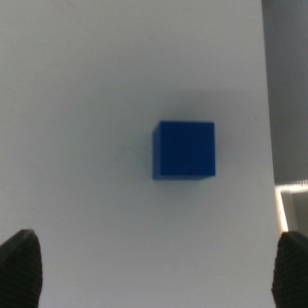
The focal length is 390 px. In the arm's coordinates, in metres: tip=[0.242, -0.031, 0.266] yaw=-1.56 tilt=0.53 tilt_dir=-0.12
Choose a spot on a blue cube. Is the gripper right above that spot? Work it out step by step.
Blue cube: pixel (183, 149)
Going straight down, the gripper lands at: (125, 233)
Gap right in the picture: about 0.047 m
Gap up in the picture: about 0.072 m
Picture right, in the arm's axes = (cos(yaw), sin(yaw)) = (cos(-1.56), sin(-1.56)) = (0.011, -1.000)
Picture up, in the arm's axes = (-sin(yaw), cos(yaw)) = (1.000, 0.011)
Move = gap right * picture right + gap up * picture up = 0.047 * (0.011, -1.000) + 0.072 * (1.000, 0.011) = (0.073, -0.046) m
Goal = tip + move = (0.242, -0.031) + (0.073, -0.046) = (0.315, -0.077) m
Distance to move = sqrt(0.073^2 + (-0.046)^2) = 0.086 m
Lined up (within 0.02 m)? 0.086 >= 0.02, so no
